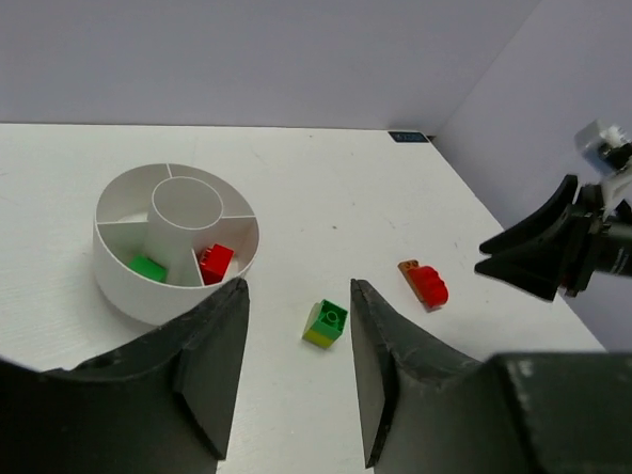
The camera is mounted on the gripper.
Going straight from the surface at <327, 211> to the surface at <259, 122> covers 7.6 inches.
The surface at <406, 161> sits 32.3 inches from the camera.
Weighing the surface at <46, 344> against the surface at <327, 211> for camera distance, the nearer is the surface at <46, 344>.
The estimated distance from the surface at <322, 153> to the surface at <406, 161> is 7.6 inches.
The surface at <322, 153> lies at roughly 28.3 inches from the camera.
